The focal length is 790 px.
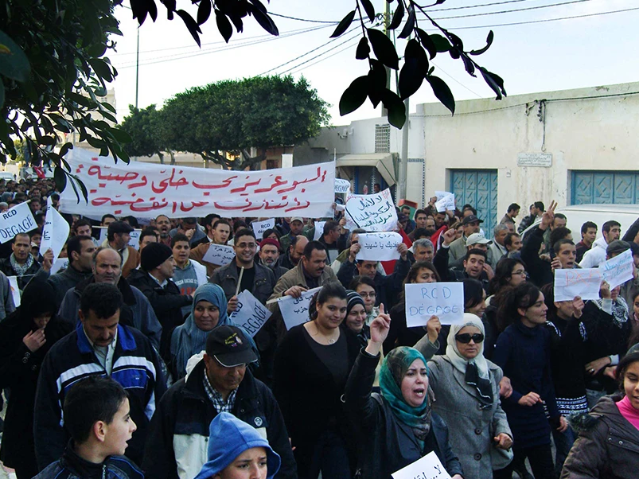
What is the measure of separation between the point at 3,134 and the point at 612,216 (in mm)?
11457

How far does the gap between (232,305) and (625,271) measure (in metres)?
3.53

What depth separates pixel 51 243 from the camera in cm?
826

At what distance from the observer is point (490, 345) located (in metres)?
5.85

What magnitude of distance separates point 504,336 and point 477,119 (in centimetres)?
2183

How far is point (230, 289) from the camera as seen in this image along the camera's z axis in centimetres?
666

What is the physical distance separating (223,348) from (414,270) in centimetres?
298

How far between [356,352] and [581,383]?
5.78 feet

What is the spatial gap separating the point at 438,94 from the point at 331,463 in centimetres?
291

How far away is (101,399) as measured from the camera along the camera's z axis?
3009 millimetres

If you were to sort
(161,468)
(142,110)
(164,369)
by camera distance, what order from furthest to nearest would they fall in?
(142,110)
(164,369)
(161,468)

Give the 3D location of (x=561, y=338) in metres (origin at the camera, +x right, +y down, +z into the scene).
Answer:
(1.74, 0.71, 5.66)

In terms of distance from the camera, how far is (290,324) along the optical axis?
19.8ft

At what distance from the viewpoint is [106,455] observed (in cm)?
297

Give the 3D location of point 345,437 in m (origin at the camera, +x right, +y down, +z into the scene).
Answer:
(0.16, 1.19, 4.75)

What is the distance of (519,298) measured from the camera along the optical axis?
213 inches

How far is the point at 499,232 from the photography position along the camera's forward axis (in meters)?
10.1

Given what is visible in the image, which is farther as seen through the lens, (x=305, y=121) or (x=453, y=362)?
(x=305, y=121)

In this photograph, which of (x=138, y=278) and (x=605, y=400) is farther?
(x=138, y=278)

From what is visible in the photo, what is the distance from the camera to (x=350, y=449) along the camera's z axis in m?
4.76

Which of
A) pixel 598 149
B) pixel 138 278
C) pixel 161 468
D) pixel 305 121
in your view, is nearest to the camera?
pixel 161 468

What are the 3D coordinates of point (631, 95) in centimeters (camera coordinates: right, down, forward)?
(821, -378, 2069)

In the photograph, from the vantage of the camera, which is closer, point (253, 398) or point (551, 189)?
point (253, 398)
